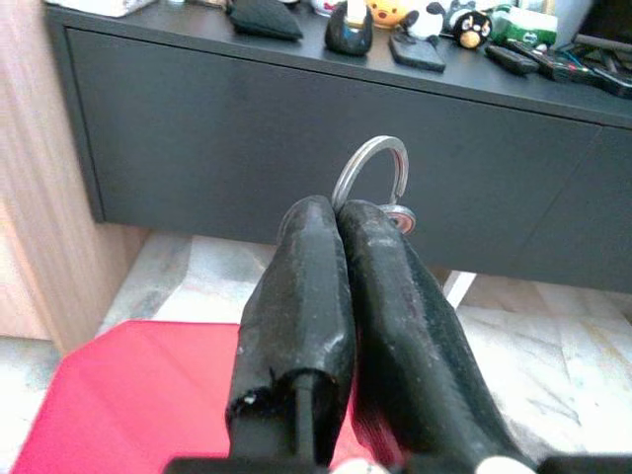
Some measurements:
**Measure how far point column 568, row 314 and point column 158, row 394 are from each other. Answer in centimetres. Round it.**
101

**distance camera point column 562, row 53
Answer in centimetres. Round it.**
75

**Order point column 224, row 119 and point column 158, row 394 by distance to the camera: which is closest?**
point column 158, row 394

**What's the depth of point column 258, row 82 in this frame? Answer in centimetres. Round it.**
49

